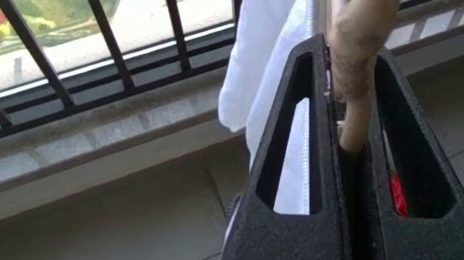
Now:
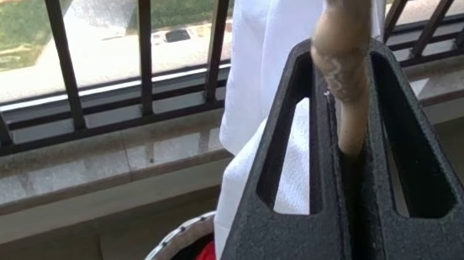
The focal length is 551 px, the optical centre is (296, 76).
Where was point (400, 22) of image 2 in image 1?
out of view
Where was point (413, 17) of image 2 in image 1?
out of view
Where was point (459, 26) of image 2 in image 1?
out of view
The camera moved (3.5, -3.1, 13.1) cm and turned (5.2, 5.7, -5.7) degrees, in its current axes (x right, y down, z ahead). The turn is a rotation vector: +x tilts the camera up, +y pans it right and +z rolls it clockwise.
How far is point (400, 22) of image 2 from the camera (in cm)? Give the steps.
Match in image 1: out of view, so can't triangulate
Depth ≈ 112.7 cm
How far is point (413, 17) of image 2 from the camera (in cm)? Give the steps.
Match in image 1: out of view, so can't triangulate
Depth ≈ 113.1 cm
